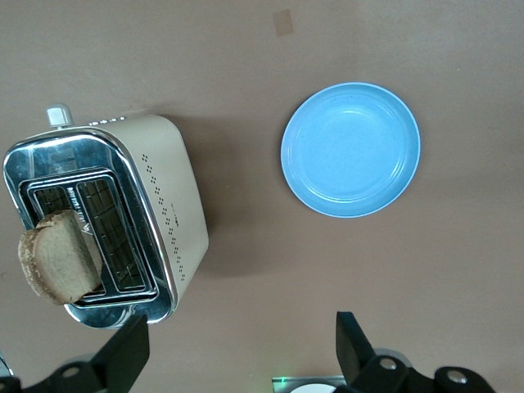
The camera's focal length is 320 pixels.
The camera depth at the blue plate is 47.6 centimeters.
The blue plate has a width of 19.9 centimeters.
The toaster has a depth from the camera of 32.8 centimeters.
